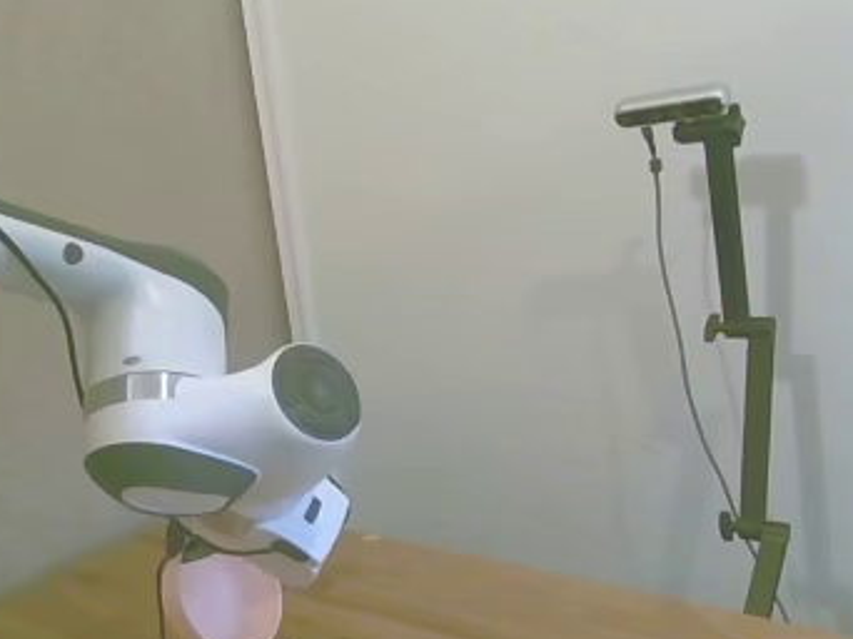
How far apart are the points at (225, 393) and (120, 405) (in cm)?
6.6
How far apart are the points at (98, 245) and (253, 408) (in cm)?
14.7
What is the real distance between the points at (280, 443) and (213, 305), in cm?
11.9
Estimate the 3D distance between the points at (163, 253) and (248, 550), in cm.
26.9
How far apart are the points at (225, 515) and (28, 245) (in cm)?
24.1
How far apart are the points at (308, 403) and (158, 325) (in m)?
0.11
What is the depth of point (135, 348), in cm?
63.4
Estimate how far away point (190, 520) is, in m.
0.81
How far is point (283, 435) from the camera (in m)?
0.62
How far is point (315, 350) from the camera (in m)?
0.65
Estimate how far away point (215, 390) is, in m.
0.62
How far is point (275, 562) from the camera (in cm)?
80.8
